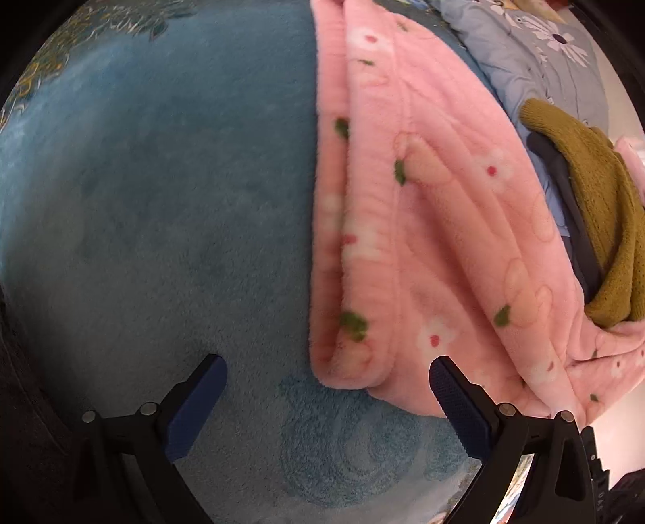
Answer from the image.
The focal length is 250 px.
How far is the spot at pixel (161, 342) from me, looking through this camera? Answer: 10.1 cm.
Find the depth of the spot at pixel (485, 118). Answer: 13.0 cm.
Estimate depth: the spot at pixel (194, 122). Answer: 10.0 cm.
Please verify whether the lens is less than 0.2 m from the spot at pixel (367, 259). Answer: Yep.
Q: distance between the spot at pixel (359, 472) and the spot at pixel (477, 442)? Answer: 12.5 cm.
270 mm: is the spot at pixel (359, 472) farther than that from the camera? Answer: Nope.
